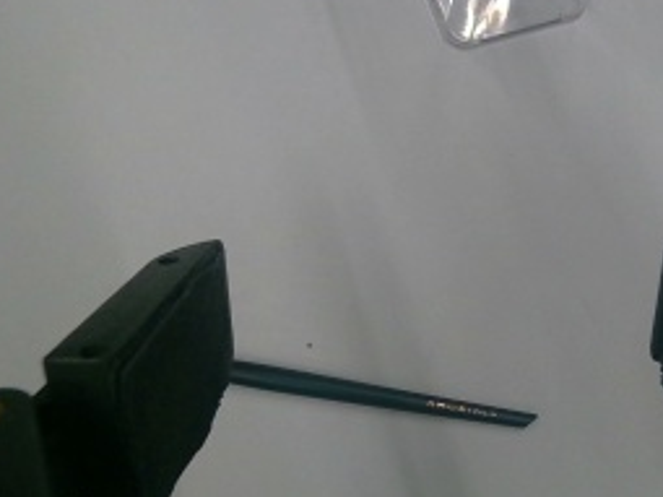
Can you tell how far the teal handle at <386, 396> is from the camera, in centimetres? Approx. 18.9 cm.
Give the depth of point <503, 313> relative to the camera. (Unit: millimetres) Approx. 196 mm.
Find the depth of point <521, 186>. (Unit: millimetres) Approx. 204 mm.
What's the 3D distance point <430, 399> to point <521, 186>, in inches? Approx. 3.3 in.
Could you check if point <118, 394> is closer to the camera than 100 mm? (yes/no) Yes.
